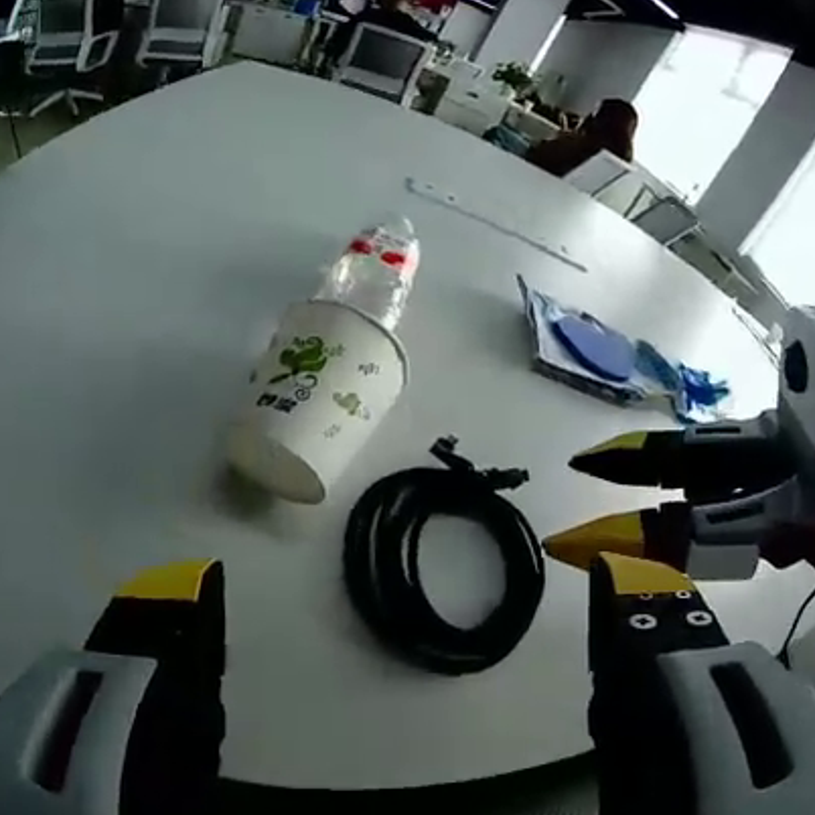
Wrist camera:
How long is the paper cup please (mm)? 93
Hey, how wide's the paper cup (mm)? 58
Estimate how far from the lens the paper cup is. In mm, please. 181
